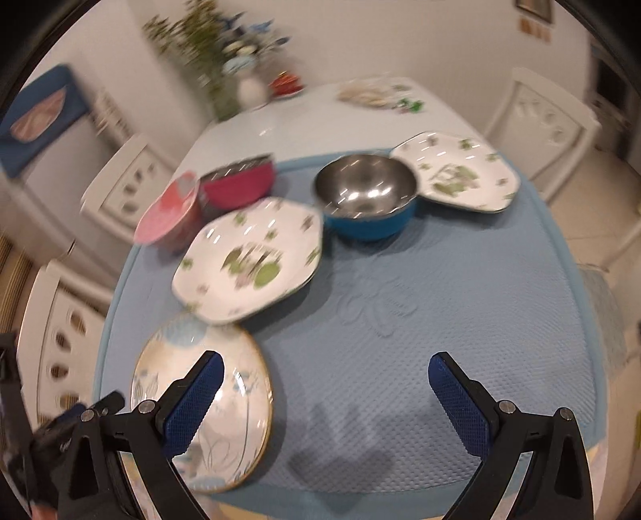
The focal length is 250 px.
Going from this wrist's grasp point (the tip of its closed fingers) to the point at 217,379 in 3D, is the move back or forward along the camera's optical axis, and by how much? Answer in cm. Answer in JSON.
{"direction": "back", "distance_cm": 2.8}

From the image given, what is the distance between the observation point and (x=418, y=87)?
1.826 ft

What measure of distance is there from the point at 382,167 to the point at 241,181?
0.18 m

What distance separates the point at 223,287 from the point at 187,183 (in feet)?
0.70

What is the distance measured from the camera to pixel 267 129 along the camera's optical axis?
0.54 meters

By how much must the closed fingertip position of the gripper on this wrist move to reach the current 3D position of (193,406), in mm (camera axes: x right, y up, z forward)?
(-51, -11, -52)

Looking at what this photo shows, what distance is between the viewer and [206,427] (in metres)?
0.21

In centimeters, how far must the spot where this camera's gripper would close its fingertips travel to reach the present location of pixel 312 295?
13.9

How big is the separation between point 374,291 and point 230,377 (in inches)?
6.94

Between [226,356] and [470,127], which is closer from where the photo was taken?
[226,356]

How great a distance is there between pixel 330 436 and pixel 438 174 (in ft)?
1.19

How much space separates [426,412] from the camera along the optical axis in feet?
0.60

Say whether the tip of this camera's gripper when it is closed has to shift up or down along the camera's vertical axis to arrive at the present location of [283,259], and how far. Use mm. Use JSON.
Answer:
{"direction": "up", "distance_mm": 66}

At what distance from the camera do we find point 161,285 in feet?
1.07

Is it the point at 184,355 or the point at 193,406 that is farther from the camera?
the point at 184,355

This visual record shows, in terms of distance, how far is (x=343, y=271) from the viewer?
27.2cm

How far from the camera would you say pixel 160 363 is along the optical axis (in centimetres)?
24.8

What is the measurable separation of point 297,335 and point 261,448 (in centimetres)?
11.9

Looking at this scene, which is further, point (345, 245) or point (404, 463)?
point (345, 245)

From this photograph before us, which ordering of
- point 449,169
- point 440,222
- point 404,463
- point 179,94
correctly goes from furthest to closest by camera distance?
point 179,94, point 449,169, point 440,222, point 404,463

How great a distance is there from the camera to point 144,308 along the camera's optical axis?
1.025 ft

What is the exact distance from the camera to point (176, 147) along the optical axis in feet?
2.20

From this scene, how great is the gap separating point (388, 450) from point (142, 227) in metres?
0.46

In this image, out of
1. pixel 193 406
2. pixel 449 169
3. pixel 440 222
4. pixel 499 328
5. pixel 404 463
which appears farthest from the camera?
pixel 449 169

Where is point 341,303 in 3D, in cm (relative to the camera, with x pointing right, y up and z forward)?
(2.0, -2.0, 25.4)

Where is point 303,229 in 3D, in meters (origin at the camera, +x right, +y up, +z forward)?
(-0.023, 0.065, 0.293)

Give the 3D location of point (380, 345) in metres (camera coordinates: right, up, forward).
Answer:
(0.055, -0.058, 0.225)
